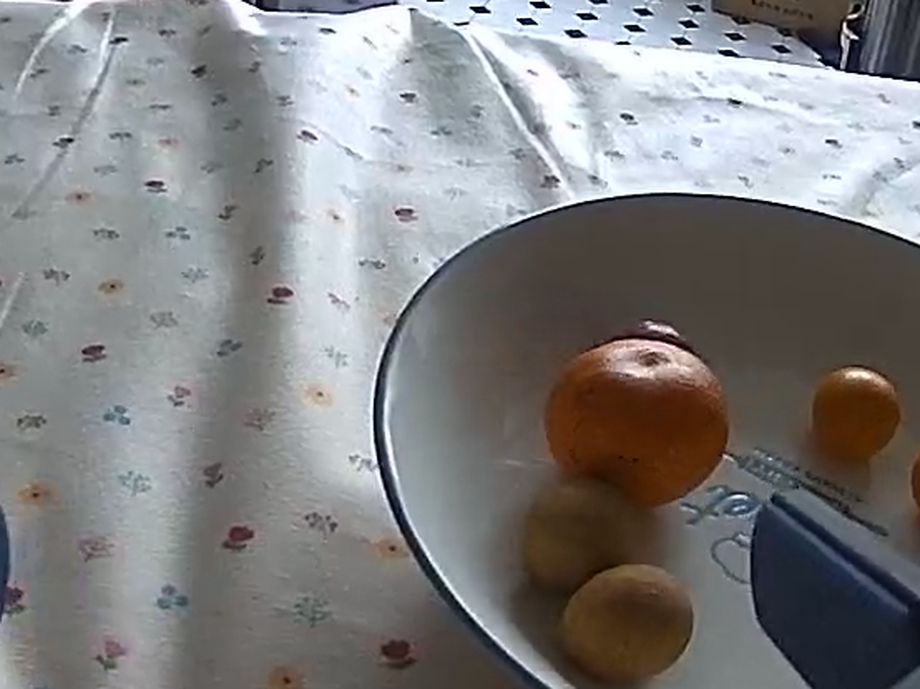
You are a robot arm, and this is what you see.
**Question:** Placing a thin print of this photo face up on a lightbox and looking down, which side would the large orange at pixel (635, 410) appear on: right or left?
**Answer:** right

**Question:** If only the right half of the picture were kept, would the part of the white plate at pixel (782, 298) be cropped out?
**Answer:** no

